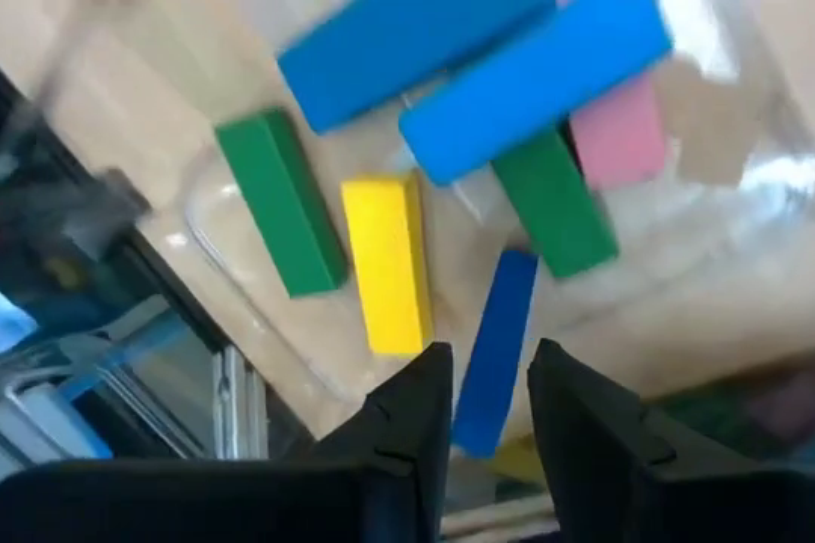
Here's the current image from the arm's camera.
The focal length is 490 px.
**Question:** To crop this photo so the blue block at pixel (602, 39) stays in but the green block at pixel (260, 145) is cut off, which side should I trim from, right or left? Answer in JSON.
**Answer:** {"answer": "left"}

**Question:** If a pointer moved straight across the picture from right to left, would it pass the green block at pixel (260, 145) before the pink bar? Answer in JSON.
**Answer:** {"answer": "no"}

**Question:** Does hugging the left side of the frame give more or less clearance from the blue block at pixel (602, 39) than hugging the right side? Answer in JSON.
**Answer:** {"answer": "more"}

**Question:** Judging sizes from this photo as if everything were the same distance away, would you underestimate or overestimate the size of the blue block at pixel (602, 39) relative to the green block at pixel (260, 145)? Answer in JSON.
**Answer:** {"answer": "overestimate"}

